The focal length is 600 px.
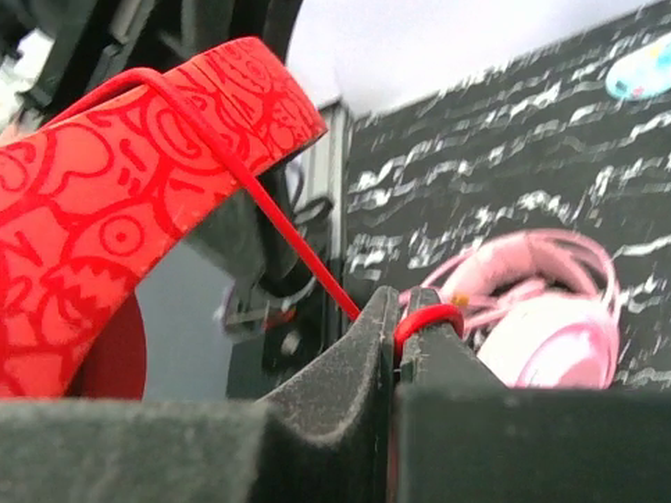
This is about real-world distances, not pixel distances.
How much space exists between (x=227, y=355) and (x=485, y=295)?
0.959ft

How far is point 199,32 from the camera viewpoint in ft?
0.698

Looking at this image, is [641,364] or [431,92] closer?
[641,364]

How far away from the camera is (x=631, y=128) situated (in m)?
0.556

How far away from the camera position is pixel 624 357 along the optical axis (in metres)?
0.425

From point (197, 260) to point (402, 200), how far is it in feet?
0.938

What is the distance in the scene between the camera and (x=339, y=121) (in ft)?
2.774

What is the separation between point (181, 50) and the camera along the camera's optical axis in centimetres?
21.7

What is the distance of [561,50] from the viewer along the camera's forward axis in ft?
2.253

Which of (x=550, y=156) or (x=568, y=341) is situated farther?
(x=550, y=156)

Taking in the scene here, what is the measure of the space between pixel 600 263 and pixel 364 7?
0.474 metres

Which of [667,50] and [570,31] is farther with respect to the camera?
[570,31]

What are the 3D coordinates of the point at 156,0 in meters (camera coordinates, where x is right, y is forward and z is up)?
(-0.059, 0.211, 0.084)

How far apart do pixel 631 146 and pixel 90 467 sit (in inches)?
23.60

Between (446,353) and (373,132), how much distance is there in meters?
0.706

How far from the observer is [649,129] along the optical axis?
543mm

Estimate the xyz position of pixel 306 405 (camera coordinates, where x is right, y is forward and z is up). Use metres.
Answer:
(-0.003, 0.078, -0.019)

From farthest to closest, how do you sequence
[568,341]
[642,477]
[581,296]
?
[581,296] → [568,341] → [642,477]

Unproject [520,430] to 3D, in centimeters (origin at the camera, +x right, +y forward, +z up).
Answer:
(1.0, 3.1, -1.0)

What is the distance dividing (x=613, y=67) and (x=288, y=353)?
46.4 cm

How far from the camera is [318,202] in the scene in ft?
2.340

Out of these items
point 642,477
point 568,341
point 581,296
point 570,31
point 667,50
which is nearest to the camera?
point 642,477

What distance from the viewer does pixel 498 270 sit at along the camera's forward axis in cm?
50.6
